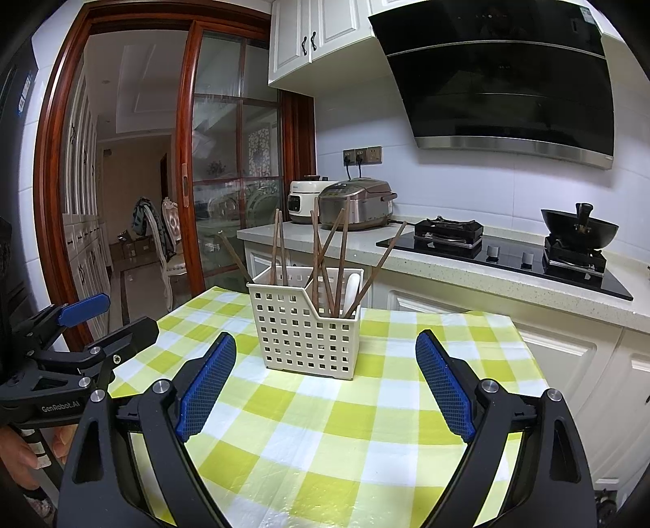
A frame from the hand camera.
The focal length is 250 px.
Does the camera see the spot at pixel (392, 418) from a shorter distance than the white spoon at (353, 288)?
yes
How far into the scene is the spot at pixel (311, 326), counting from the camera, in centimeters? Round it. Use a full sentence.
From the lens, the spot at pixel (311, 326) is about 33 cm away.
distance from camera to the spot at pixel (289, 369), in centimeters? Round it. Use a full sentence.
In camera coordinates, the spot at pixel (289, 369) has a depth of 36 cm.
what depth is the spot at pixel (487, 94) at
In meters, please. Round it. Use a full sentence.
The z-distance from the camera to the spot at pixel (487, 94) is 0.60 m.
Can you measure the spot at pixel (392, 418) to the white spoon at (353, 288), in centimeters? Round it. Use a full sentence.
The distance from the spot at pixel (392, 418) to the white spoon at (353, 288) is 19 cm.
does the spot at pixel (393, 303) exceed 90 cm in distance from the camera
no
